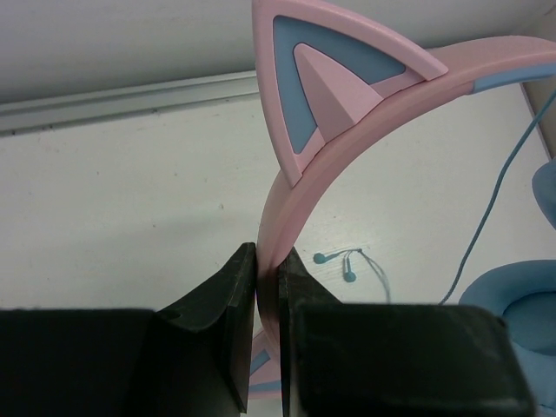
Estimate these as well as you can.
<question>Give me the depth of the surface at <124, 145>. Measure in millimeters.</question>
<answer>~491 mm</answer>
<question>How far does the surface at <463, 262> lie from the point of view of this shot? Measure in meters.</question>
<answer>~0.556 m</answer>
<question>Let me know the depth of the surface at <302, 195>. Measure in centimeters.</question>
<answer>~10.9 cm</answer>
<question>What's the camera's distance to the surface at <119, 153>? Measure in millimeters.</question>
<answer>~487 mm</answer>
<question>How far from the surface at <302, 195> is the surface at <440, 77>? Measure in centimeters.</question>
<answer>~5.1 cm</answer>
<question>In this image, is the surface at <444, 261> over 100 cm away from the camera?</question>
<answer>No</answer>
